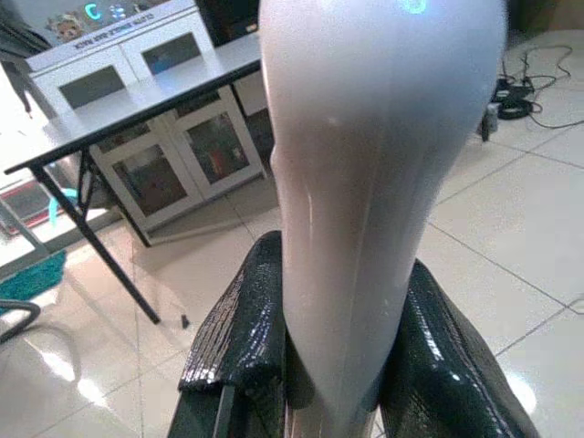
- Okay, the spot at pixel 143,293 versus the spot at pixel 153,372: which one's closer to the camera? Answer in JSON.
- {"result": "spot at pixel 153,372"}
- How far is the spot at pixel 427,288 from where the picture was taken in cm? Answer in JSON.
- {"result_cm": 6.8}
- Estimate the distance from the camera to the spot at pixel 142,21. Use cm. Answer in JSON.
- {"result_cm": 141.0}
